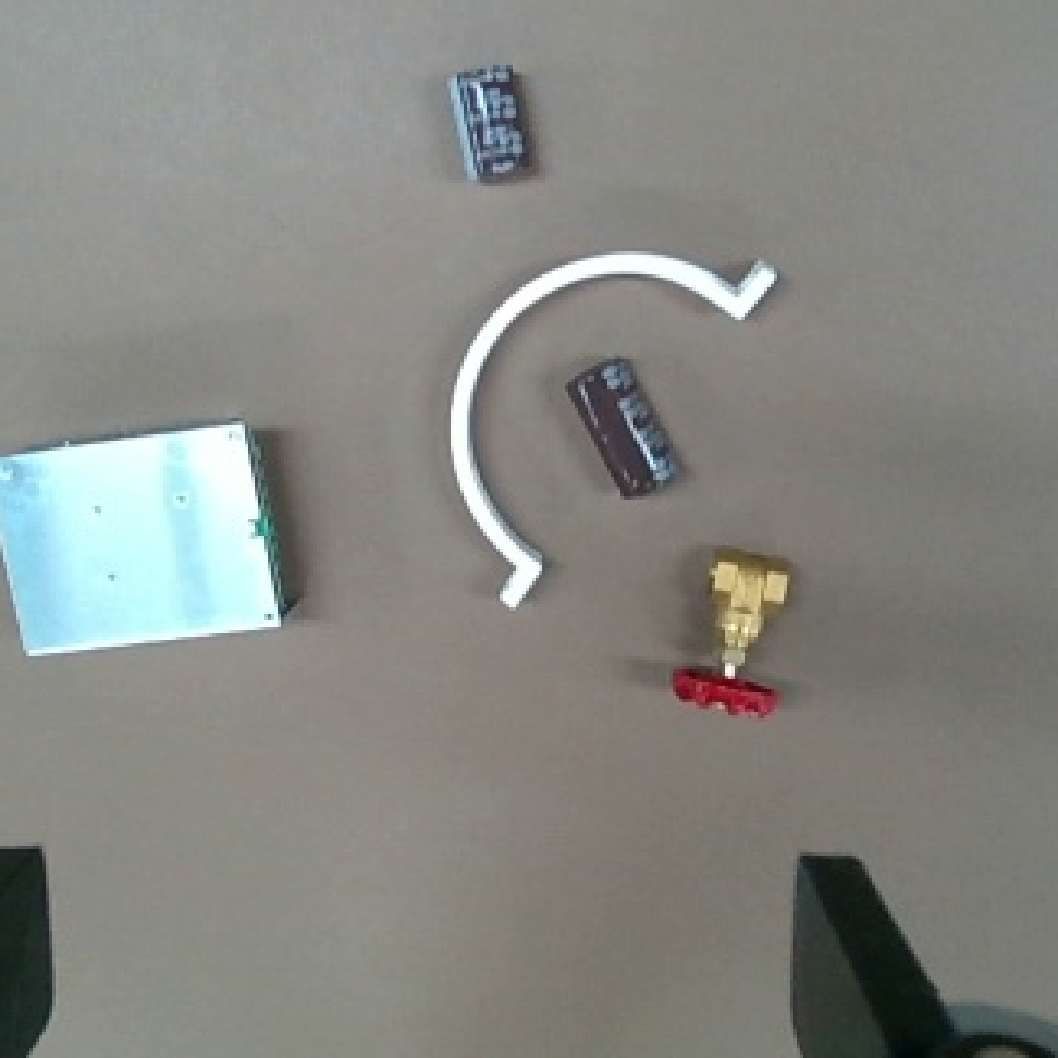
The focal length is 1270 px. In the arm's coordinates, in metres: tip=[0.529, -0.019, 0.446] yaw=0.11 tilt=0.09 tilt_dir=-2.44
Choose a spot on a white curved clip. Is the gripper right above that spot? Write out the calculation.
White curved clip: pixel (739, 298)
Spot straight below the gripper: (552, 441)
Gap right in the picture ≈ 0.086 m
Gap up in the picture ≈ 0.068 m
Picture right, in the arm's axes = (cos(yaw), sin(yaw)) = (cos(0.11), sin(0.11)) = (0.994, 0.110)
Picture up, in the arm's axes = (-sin(yaw), cos(yaw)) = (-0.110, 0.994)
Move = gap right × picture right + gap up × picture up = 0.086 × (0.994, 0.110) + 0.068 × (-0.110, 0.994) = (0.078, 0.077) m
Goal = tip + move = (0.529, -0.019) + (0.078, 0.077) = (0.607, 0.058) m
Distance to move = √(0.078² + 0.077²) = 0.110 m
Lined up (within 0.02 m)? 0.110 ≥ 0.02, so no
